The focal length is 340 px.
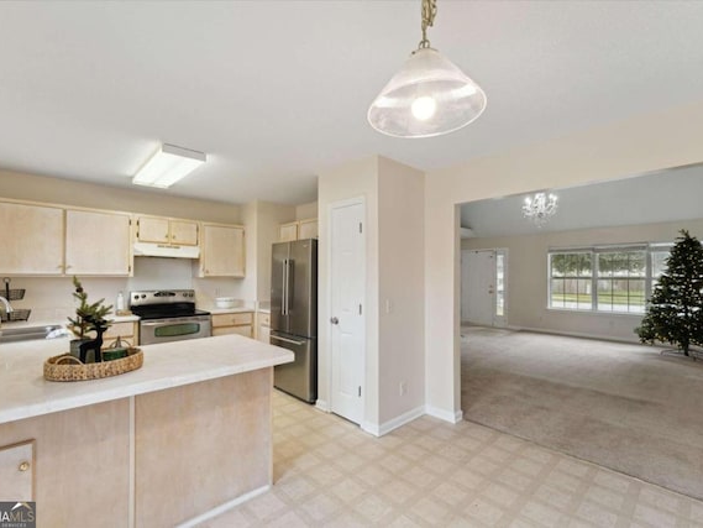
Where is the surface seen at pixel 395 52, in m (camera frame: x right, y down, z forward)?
(0.22, -1.02, 1.64)

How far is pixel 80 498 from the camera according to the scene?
5.13ft

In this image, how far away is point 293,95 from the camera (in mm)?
2048

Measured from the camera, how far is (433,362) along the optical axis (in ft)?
11.2

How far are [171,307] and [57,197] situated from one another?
1736 mm

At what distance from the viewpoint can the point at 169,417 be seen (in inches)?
72.3

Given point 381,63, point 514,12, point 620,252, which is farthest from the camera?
point 620,252

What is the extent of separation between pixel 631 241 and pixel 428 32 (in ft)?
25.1

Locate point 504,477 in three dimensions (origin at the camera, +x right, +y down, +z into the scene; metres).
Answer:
(1.06, 1.47, 2.33)

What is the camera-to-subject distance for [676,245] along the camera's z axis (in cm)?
594

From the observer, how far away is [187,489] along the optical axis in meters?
1.87

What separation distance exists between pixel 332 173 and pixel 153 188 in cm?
249

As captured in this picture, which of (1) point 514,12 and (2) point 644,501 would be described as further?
(2) point 644,501

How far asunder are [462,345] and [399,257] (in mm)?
4237

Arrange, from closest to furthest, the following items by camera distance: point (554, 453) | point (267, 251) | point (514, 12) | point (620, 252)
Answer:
point (514, 12), point (554, 453), point (267, 251), point (620, 252)

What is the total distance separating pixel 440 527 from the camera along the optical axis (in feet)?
6.18

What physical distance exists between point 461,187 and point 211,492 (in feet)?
9.97

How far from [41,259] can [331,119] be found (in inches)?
133

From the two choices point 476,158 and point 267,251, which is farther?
point 267,251

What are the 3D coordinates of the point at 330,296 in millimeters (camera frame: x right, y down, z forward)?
(-215, 328, 3465)

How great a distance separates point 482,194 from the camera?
3070 millimetres

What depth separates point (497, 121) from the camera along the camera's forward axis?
7.80 ft

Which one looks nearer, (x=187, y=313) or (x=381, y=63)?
(x=381, y=63)
